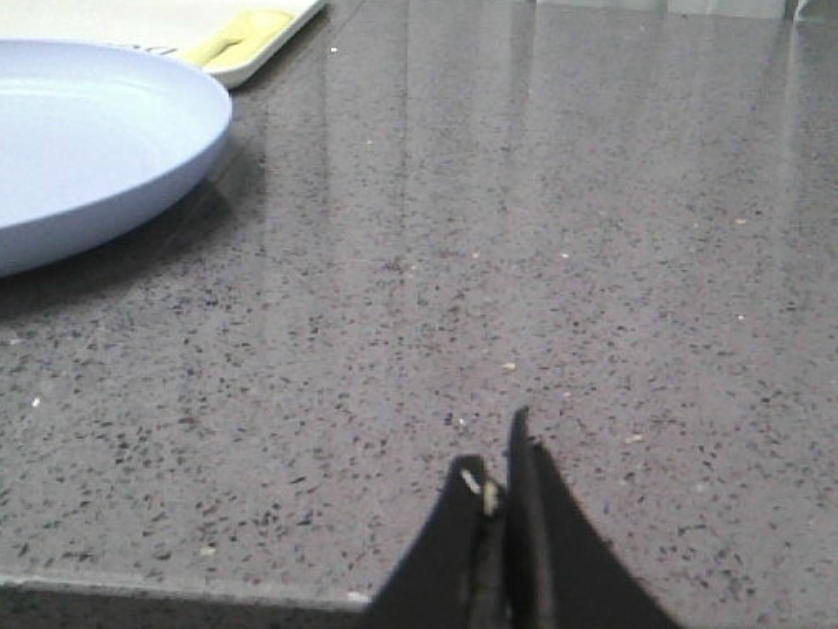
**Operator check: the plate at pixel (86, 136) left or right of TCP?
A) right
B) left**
B) left

